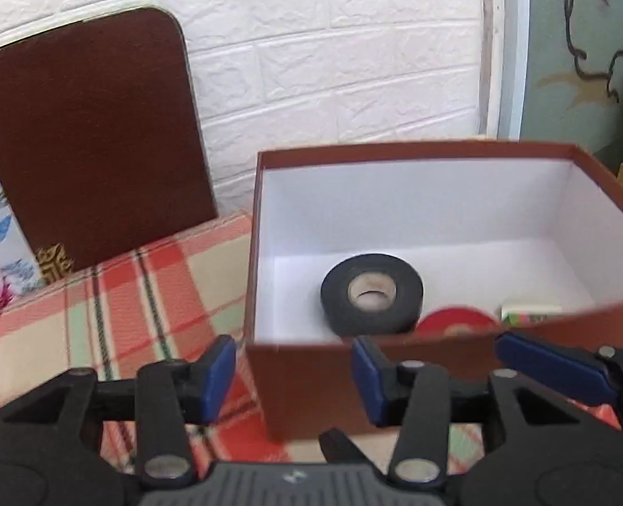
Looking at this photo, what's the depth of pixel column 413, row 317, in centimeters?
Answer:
Approx. 28.0 centimeters
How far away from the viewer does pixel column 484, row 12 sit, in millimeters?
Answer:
Approx. 544 millimeters
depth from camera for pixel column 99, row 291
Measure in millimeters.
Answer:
Approx. 348 millimeters
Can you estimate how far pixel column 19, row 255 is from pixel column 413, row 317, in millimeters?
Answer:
Approx. 361 millimeters
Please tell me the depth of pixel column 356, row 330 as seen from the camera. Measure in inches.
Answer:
Approx. 10.9 inches
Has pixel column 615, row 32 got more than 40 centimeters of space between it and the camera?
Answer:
Yes
